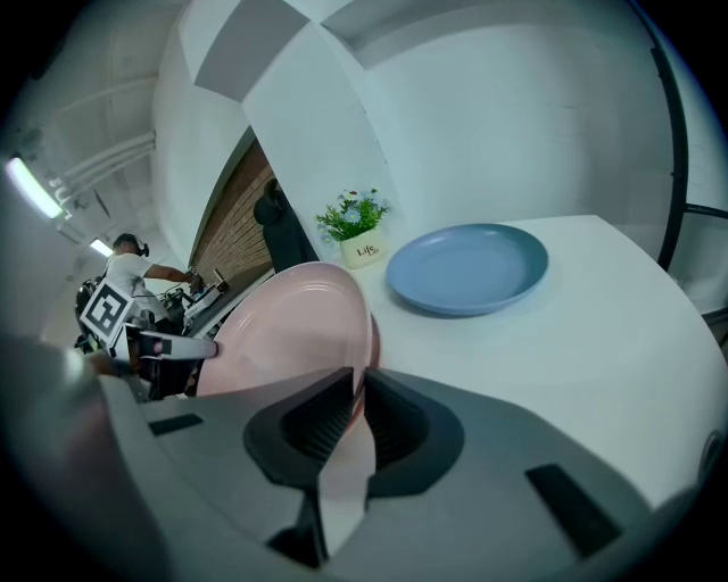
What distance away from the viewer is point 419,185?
38.7cm

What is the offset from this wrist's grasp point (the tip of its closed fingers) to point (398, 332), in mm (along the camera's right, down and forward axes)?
(54, 7, 110)

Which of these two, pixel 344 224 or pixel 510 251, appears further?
pixel 344 224

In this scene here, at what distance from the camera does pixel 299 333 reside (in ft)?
0.64

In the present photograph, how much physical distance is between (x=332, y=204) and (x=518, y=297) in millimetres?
534

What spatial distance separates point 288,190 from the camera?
56.4 centimetres

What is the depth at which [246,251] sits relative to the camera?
1388 mm

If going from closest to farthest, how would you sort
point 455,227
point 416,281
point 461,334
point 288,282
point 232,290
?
point 461,334 → point 288,282 → point 416,281 → point 455,227 → point 232,290

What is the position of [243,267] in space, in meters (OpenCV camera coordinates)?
(-1.258, -0.198, 1.618)

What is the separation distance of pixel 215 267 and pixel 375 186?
113.28 inches

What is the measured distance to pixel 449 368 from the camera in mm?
150

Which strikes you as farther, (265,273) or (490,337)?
(265,273)

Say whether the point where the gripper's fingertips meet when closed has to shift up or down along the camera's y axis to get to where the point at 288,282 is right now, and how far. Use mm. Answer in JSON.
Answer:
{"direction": "up", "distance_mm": 58}

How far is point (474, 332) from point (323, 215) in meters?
0.36

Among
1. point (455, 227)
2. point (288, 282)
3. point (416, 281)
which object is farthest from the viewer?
point (455, 227)

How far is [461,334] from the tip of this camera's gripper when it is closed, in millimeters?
137

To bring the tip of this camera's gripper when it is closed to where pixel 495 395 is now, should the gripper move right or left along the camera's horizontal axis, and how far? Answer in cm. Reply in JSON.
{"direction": "right", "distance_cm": 12.1}

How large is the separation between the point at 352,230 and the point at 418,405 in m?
0.37

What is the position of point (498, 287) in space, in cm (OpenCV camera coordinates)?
(18.5, 0.1, 19.7)

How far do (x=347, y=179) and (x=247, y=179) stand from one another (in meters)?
0.86

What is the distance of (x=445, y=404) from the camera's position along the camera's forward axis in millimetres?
62

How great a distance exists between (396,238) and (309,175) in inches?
13.62

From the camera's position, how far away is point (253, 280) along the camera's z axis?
3.614 feet

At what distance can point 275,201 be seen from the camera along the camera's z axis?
656mm

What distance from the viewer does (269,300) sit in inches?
8.95

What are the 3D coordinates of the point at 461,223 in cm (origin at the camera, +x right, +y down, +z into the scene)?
(25.8, -16.4, 39.8)

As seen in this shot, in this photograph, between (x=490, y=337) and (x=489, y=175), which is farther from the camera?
(x=489, y=175)
